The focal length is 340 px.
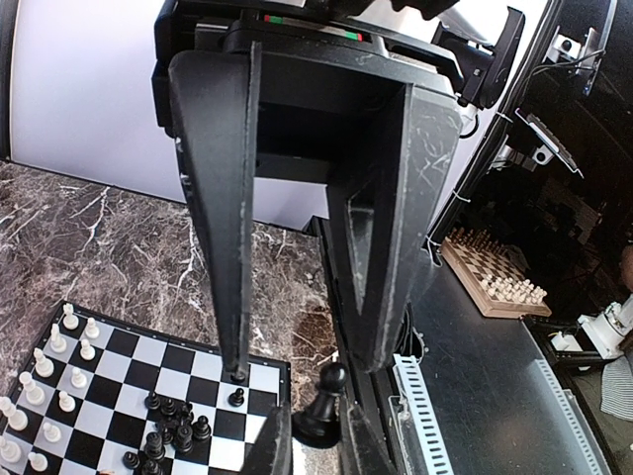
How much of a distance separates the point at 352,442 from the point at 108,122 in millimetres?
675

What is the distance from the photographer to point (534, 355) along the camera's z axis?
0.57 m

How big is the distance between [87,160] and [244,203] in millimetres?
688

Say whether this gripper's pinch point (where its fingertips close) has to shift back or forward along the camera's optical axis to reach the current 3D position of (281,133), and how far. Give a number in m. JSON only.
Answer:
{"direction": "forward", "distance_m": 0.027}

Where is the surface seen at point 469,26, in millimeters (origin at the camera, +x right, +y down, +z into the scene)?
(146, -192, 242)

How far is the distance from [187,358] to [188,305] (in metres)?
0.09

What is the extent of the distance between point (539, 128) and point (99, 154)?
2.865ft

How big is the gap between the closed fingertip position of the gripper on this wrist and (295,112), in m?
0.10

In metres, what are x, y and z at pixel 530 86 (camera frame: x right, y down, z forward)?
(0.481, -0.329, 0.574)

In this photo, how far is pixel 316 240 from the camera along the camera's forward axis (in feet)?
2.11

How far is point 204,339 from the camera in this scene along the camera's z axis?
0.38m

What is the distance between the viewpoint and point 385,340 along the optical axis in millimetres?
88

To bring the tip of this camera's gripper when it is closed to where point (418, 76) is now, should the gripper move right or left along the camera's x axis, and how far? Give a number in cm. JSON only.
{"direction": "right", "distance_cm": 3.1}

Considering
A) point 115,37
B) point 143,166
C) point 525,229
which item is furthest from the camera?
point 525,229

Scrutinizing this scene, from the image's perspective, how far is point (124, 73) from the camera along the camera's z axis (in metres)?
0.50

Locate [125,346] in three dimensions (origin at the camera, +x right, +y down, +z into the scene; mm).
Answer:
(-193, 114, 311)

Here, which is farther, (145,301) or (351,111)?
(145,301)

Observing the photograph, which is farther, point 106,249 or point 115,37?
point 115,37

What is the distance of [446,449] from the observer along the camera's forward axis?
13.69 inches

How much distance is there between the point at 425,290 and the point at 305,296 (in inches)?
10.38

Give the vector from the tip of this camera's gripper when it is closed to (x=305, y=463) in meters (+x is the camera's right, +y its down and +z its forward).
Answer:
(-0.005, 0.174, 0.201)

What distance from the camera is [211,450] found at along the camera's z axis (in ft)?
0.85

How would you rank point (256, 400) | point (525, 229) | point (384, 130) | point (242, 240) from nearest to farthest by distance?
point (242, 240) → point (384, 130) → point (256, 400) → point (525, 229)

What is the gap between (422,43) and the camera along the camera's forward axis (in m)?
0.10

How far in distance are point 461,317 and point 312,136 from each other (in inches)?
23.19

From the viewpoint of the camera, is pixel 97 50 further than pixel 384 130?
Yes

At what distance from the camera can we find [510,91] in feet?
1.84
